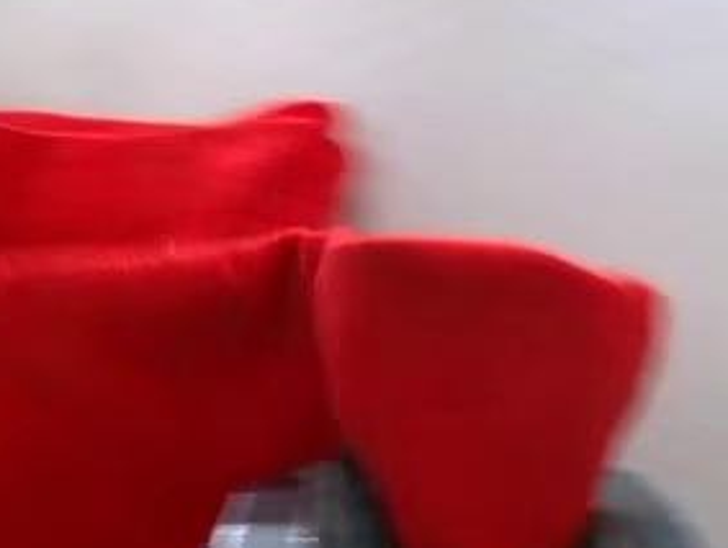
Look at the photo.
- camera range to the point at 500,433: 2.9 inches
- farther one between the point at 322,302 and the point at 165,199: The point at 165,199
- estimated depth of the point at 366,523: 2.9 inches
- 3D dist the point at 322,302 to the point at 500,433: 0.7 inches
